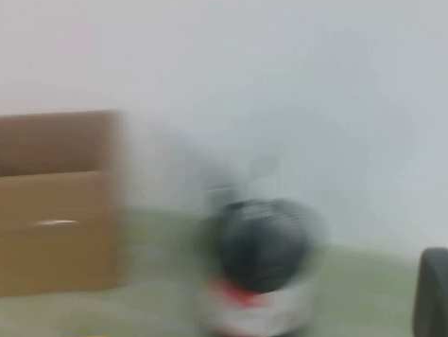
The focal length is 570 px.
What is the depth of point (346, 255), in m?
0.686
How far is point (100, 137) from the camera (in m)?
0.647
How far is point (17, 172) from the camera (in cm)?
65.8
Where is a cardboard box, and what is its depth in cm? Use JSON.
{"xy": [33, 203], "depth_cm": 54.0}
